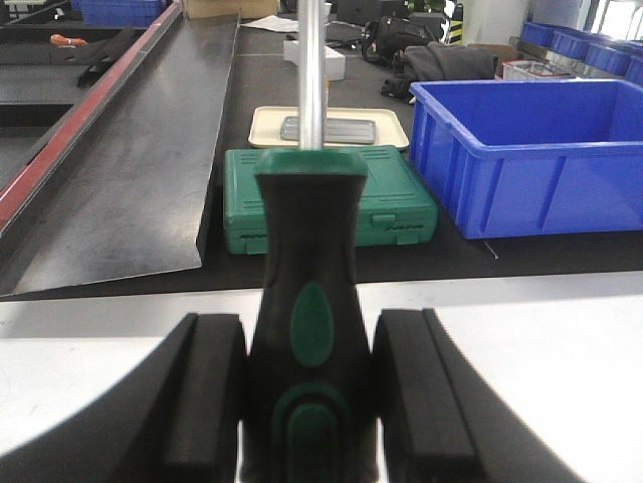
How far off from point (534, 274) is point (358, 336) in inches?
32.00

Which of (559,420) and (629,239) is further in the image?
(629,239)

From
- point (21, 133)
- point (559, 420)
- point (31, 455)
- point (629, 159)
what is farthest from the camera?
point (21, 133)

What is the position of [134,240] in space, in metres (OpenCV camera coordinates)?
(-0.271, 0.032, 0.767)

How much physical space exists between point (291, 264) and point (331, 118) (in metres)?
1.22

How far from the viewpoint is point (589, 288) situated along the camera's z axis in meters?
0.80

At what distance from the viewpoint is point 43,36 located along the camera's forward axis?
2495 millimetres

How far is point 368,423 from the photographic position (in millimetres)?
103

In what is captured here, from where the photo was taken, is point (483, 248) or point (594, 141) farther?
point (594, 141)

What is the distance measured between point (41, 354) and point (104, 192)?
13.59 inches

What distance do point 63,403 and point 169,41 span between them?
1740mm

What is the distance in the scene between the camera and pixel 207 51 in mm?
1842

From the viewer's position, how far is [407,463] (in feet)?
0.24

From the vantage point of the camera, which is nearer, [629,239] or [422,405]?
[422,405]

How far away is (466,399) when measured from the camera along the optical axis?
82 millimetres

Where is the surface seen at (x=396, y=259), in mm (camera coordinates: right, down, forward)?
(142, 64, 816)

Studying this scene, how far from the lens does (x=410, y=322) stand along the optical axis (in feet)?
0.34

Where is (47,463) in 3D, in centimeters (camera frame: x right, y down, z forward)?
(-3.3, 3.1, 6.4)

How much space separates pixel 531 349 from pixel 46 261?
0.71m

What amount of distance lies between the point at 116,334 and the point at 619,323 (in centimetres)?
72.5

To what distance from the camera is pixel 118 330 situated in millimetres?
700

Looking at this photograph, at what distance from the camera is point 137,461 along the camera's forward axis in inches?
2.67

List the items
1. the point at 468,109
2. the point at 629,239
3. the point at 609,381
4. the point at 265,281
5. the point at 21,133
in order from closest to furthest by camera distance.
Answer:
the point at 265,281 < the point at 609,381 < the point at 629,239 < the point at 468,109 < the point at 21,133
